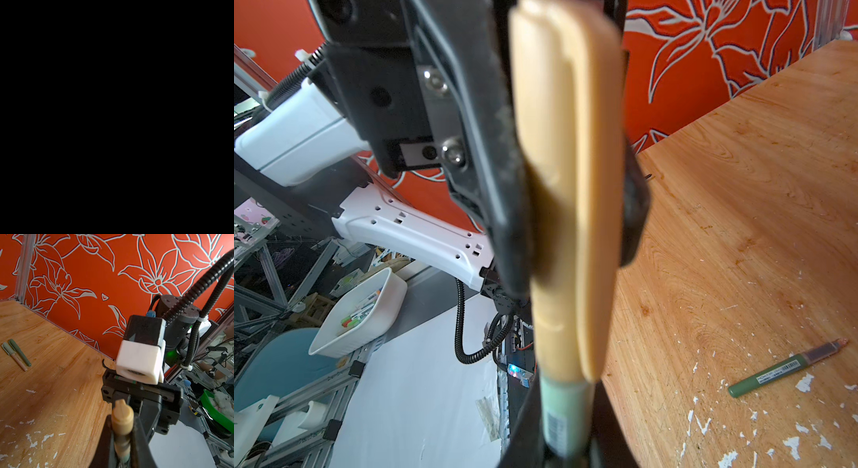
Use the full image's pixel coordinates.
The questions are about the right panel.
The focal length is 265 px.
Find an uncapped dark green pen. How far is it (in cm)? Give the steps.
Position in the image: (786, 368)
Opposite edges: (729, 392), (848, 341)
Apparent size = √((848 − 729)² + (392 − 341)²) = 129 px
True size ≈ 12.7 cm
Distance = focal length × true size / apparent size = 265 × 12.7 / 129 = 26.1 cm
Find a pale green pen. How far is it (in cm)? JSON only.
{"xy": [563, 409], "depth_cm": 5.7}
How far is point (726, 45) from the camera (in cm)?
57.6
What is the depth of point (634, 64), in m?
0.566
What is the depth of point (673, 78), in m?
0.598
